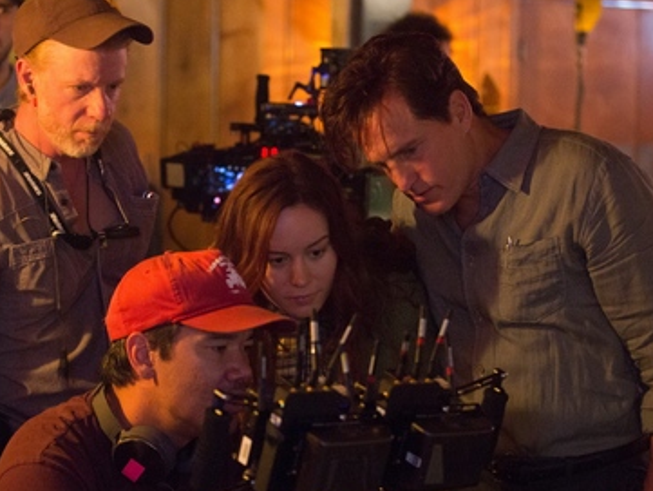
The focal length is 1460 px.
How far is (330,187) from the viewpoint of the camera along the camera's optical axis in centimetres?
284

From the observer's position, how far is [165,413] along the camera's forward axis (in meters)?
2.20

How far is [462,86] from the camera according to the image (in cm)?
253

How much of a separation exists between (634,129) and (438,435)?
5920 mm

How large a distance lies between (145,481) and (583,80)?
5.54 metres

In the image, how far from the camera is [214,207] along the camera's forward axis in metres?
3.93

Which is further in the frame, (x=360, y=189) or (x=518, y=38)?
(x=518, y=38)

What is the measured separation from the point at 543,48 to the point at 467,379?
481cm

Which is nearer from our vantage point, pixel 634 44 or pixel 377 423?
pixel 377 423

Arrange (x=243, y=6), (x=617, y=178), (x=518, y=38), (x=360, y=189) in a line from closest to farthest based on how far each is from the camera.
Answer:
(x=617, y=178) < (x=360, y=189) < (x=243, y=6) < (x=518, y=38)

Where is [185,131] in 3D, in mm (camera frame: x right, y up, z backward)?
(-544, 440, -5606)

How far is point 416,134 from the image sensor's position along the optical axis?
8.01 feet

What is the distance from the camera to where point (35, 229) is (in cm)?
272

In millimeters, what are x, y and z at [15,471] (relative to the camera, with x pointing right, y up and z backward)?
(-447, -325, -2084)

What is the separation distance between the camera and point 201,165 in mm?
3944

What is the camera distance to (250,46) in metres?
5.67

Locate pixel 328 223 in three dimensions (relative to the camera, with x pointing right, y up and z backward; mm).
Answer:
(3, 42, -2802)

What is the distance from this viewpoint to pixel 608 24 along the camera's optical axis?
7466 millimetres

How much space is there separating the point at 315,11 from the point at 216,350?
14.2 ft

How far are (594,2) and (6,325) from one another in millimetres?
4771

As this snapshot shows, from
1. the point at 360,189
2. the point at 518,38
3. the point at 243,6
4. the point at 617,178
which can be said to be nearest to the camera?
the point at 617,178

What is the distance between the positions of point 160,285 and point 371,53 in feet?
1.85

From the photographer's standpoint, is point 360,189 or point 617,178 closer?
point 617,178
